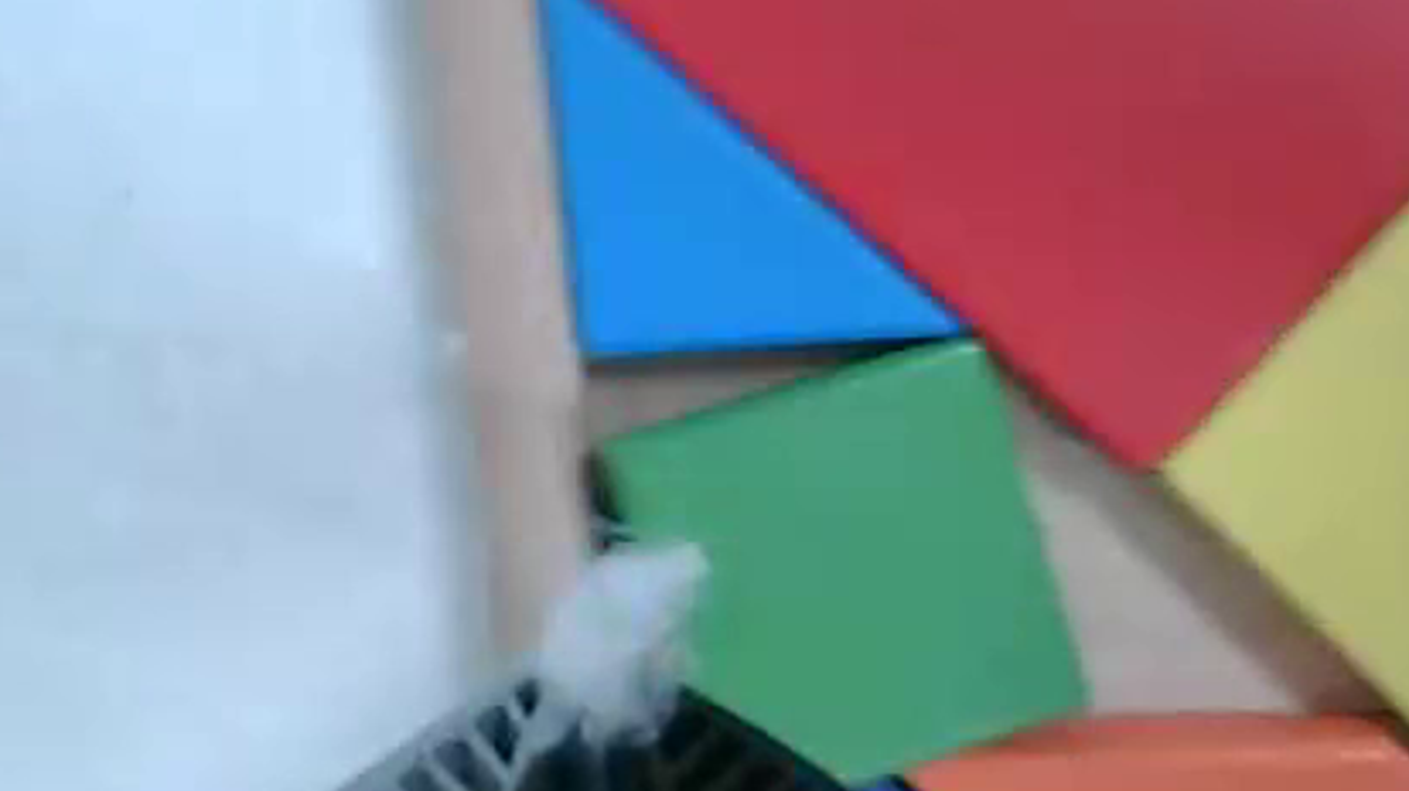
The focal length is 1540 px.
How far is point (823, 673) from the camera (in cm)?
14.5
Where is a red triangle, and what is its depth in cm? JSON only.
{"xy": [1120, 127], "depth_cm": 13.7}
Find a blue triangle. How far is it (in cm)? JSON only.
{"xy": [704, 254], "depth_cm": 13.9}
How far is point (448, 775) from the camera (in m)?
0.110
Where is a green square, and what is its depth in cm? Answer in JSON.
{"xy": [878, 622], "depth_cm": 14.4}
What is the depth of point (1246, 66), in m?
0.136
